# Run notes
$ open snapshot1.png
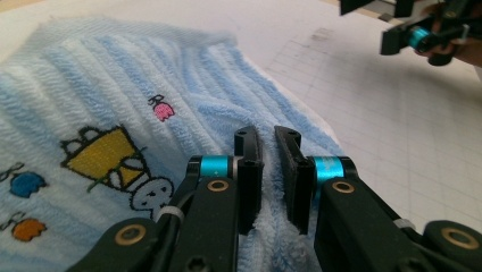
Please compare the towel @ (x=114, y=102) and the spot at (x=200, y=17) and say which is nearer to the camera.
The towel @ (x=114, y=102) is in front.
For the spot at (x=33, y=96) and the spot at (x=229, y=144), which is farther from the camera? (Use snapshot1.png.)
The spot at (x=229, y=144) is the farther one.
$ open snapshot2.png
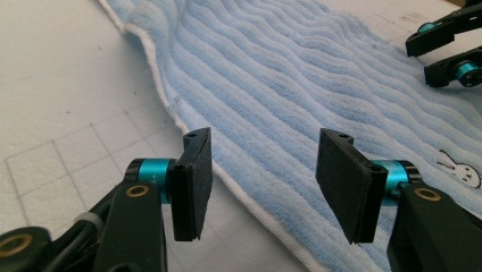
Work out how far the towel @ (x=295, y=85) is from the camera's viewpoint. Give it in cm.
Around 18.8 cm.
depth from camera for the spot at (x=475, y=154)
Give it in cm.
Approximately 17.7 cm.
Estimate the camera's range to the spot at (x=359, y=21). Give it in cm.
About 29.3 cm.
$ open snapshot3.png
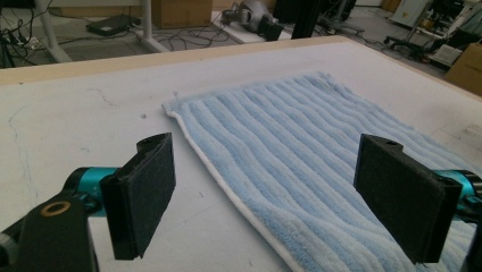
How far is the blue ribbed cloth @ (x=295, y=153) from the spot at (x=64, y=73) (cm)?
It's about 25.7 cm.
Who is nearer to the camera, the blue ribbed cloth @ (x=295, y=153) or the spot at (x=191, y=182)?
I'd say the spot at (x=191, y=182).
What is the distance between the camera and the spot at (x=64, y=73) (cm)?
Looks like 26.2 cm.
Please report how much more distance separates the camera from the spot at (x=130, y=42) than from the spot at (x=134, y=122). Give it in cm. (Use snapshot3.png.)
It's 156.8 cm deeper.
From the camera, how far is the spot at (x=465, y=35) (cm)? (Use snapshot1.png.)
About 20.8 cm.
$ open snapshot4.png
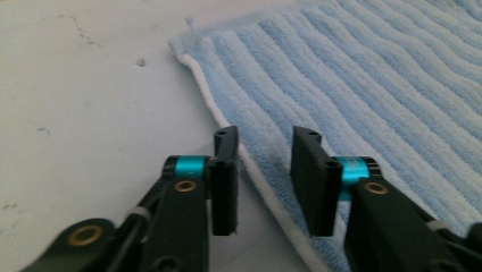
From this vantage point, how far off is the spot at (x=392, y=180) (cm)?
The camera is 10.9 cm from the spot at (x=392, y=180).
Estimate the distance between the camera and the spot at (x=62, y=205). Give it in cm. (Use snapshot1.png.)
I'd say 9.1 cm.
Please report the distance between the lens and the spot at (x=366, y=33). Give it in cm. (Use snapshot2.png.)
Roughly 28.1 cm from the viewpoint.
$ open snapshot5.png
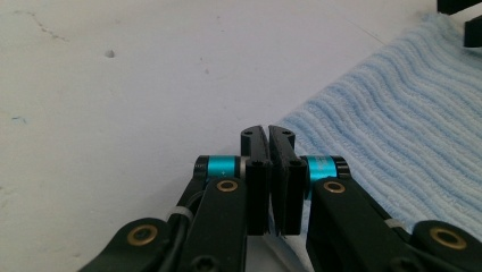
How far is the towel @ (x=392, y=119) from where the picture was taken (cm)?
It's about 15.3 cm away.
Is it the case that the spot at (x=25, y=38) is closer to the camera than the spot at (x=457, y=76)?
yes
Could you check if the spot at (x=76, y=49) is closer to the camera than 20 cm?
yes
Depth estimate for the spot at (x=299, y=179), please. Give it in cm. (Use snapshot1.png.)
Roughly 8.1 cm.
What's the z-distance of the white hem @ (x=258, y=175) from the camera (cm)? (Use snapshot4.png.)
Estimated at 9.7 cm.
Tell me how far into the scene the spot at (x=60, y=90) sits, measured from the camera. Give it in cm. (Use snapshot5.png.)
Somewhere near 13.0 cm.
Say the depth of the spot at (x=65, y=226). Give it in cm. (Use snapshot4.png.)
It's 9.4 cm away.
